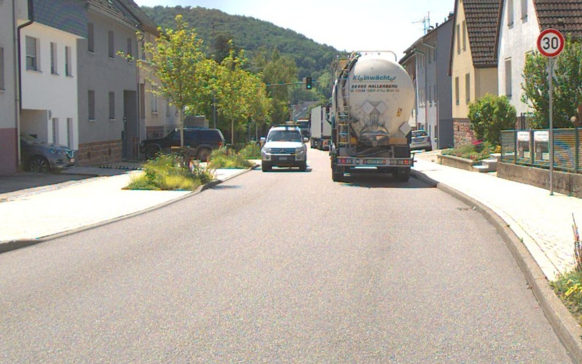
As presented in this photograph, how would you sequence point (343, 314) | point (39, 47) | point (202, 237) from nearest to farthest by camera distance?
point (343, 314), point (202, 237), point (39, 47)

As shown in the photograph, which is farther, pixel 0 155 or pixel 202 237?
pixel 0 155

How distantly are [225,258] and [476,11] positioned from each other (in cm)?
3765

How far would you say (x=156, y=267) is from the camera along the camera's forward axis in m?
10.3

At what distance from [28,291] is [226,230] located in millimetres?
5275

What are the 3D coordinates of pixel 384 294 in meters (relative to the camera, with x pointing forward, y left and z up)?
(8.52, -0.89, -1.02)

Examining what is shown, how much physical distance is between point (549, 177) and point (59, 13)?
20.6 m

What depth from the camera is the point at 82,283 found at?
9.32 m

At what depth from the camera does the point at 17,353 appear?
644cm

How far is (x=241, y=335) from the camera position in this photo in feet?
22.8

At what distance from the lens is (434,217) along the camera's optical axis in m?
16.1

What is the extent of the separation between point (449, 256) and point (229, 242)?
3158 millimetres

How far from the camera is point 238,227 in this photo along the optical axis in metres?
14.6

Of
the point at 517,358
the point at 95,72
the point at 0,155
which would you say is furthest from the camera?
the point at 95,72

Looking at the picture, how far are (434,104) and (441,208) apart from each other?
44.7m

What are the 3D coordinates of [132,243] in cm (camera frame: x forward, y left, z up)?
(1258, 217, -80)

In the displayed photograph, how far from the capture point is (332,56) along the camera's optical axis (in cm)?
2609

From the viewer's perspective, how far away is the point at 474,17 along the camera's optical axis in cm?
4572

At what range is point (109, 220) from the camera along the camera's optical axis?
15.6m

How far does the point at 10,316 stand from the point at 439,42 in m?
53.7

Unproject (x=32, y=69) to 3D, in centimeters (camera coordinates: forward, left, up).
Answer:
(3298, 928, 389)

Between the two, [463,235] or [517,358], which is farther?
[463,235]

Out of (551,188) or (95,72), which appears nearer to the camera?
(551,188)
